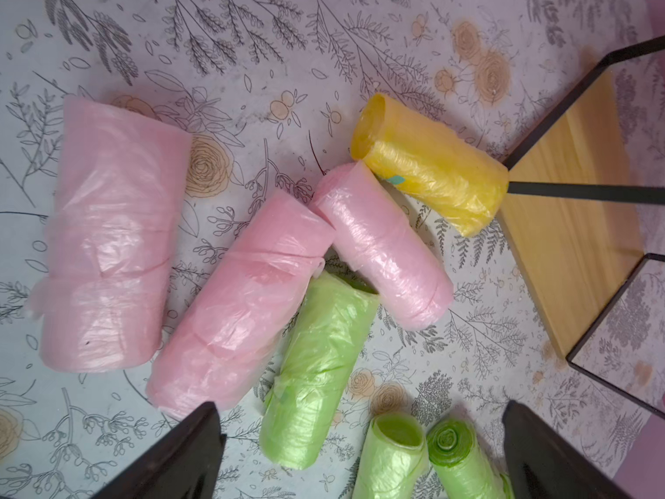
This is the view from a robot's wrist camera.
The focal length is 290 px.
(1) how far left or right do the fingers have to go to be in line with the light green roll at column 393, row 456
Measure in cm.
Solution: Right: 2.4 cm
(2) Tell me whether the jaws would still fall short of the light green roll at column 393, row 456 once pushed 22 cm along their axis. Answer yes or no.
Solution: No
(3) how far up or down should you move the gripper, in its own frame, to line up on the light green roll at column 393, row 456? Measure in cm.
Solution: Down: 18.9 cm
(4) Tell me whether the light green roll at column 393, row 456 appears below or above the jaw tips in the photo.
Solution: Below
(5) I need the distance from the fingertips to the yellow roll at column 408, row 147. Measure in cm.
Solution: Approx. 16.5 cm
